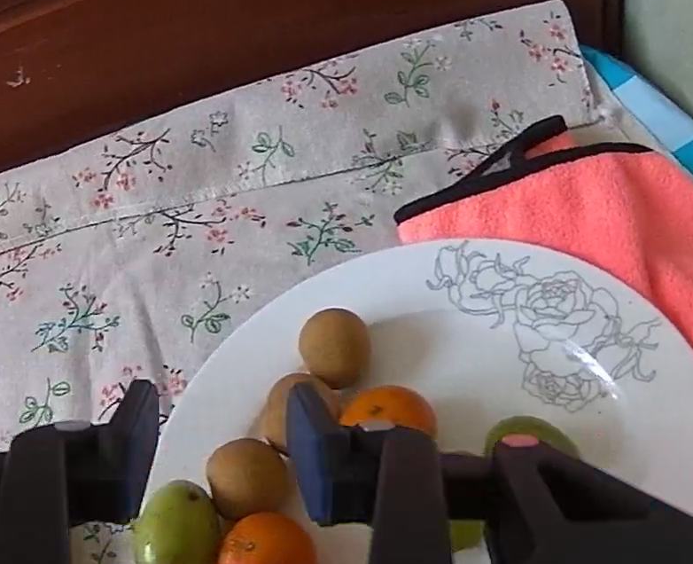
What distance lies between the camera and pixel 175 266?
32.4cm

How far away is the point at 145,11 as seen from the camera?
333 millimetres

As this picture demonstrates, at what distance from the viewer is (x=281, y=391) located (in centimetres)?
23.3

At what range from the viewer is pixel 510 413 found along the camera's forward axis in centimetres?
23.0

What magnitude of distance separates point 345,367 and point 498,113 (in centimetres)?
19.9

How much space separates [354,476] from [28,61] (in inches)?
13.45

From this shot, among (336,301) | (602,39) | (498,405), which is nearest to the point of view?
(498,405)

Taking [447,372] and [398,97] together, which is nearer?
[447,372]

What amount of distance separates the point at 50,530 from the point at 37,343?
26.5 centimetres

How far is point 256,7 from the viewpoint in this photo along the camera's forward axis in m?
0.344

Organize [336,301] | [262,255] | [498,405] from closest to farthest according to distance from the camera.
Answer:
[498,405] → [336,301] → [262,255]

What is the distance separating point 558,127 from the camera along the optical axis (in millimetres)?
318

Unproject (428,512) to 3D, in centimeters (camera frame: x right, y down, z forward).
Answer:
(1.1, 2.8, 7.7)

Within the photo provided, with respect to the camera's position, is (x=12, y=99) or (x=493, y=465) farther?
(x=12, y=99)

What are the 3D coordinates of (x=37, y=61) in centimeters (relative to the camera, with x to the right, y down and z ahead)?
(-17.7, -12.9, 33.9)

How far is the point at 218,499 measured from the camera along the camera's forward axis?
0.683 ft

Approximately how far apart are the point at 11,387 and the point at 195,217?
0.438 ft

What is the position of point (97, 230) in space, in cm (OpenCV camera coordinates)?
(-14.3, -2.9, 35.9)

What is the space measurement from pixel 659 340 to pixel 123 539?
21.1 centimetres

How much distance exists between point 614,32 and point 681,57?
0.226ft

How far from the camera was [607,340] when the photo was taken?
9.06 inches

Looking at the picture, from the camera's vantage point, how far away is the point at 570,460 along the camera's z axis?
8.8 centimetres

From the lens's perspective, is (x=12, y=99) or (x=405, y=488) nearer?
(x=405, y=488)
